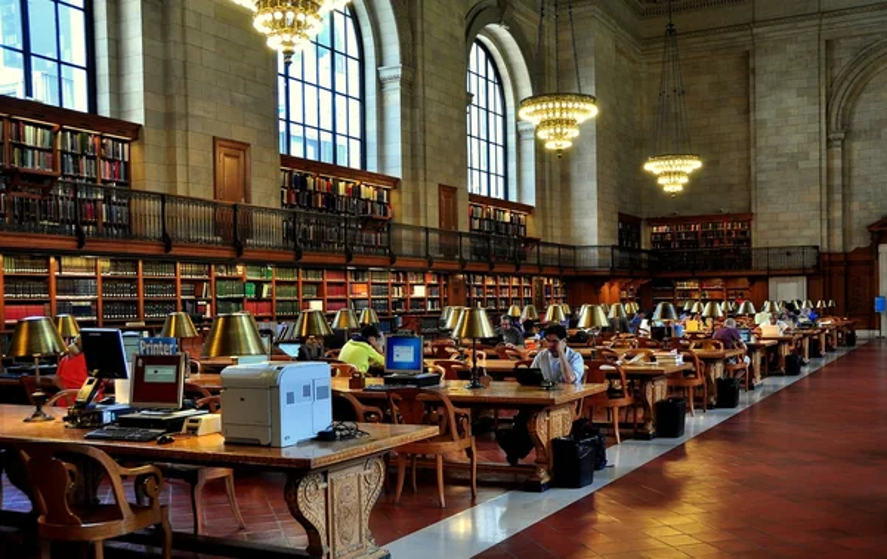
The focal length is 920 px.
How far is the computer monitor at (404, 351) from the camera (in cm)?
663.7
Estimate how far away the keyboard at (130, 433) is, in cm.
427.3
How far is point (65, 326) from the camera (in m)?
8.047
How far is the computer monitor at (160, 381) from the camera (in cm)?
468.4
